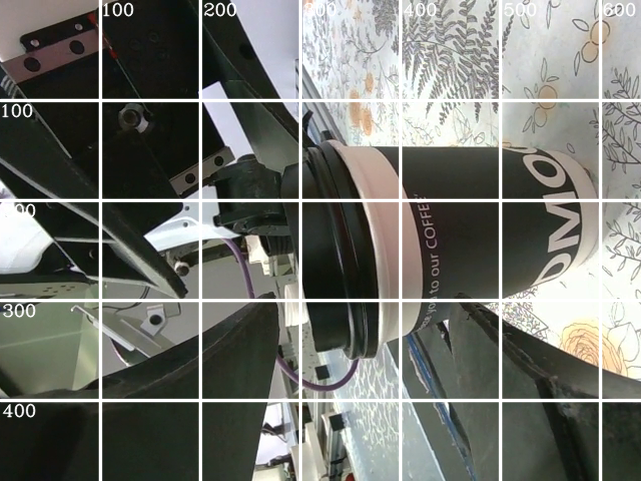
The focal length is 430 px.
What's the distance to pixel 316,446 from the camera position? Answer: 103.0 cm
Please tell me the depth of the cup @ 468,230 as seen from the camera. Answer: 15.4 cm
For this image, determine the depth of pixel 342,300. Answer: 14.8 cm
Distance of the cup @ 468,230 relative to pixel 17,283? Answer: 49.8 cm
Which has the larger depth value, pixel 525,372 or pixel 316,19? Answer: Pixel 316,19
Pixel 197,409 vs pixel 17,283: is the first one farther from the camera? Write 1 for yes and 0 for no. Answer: 0
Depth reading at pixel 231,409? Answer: 9.8 cm
